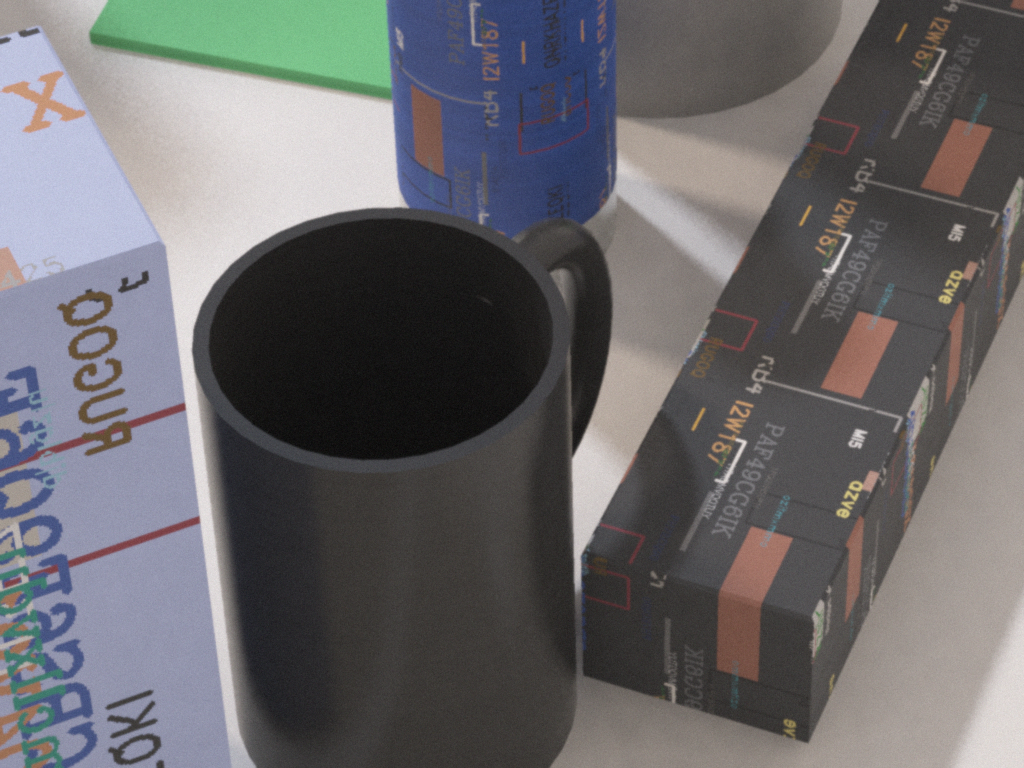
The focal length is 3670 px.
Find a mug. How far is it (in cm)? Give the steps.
Pixel: (410, 551)
Edges: (208, 487), (572, 487)
Size in pixels = 572 - 208 = 364 px
Real size ~ 6.6 cm
Depth = focal length * real size / size in pixels = 3670 * 6.6 / 364 = 66.5 cm
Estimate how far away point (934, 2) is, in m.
0.816
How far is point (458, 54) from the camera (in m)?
0.759
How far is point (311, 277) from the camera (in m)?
0.683
